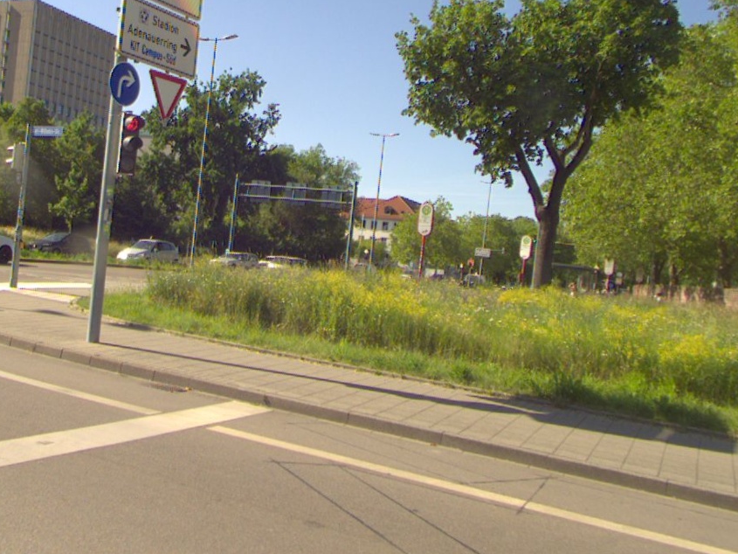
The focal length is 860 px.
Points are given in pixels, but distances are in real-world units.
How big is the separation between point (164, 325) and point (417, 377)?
4.38 metres

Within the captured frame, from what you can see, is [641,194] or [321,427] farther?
[641,194]

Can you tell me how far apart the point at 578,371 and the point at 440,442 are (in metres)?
4.59

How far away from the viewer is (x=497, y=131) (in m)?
25.3

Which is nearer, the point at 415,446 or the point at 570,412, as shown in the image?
the point at 415,446

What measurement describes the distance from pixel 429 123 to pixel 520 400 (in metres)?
17.2

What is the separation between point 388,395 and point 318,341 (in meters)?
3.36

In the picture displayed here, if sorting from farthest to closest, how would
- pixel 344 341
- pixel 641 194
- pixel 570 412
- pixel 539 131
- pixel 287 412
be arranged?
pixel 641 194 > pixel 539 131 > pixel 344 341 > pixel 570 412 > pixel 287 412

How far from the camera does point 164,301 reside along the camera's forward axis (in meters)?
15.7

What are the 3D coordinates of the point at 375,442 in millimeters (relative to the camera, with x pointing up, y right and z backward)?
(-1545, 29, -8594)

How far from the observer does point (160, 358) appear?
11135 mm

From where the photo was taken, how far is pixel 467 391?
1193 cm

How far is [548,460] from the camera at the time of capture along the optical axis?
342 inches

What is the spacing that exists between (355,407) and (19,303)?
883 centimetres

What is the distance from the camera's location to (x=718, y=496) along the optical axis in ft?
27.1

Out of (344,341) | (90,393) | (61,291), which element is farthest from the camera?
(61,291)

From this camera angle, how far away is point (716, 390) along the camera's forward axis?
12739 mm

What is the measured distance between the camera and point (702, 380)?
502 inches

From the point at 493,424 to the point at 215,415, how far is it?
3.13 meters

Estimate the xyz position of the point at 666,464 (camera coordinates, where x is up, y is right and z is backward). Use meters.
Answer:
(-1.73, 2.77, -9.09)

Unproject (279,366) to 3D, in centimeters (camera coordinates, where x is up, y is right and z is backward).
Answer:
(-119, -127, -1199)

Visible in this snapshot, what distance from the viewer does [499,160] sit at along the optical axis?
26.5m

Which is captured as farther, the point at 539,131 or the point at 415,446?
the point at 539,131
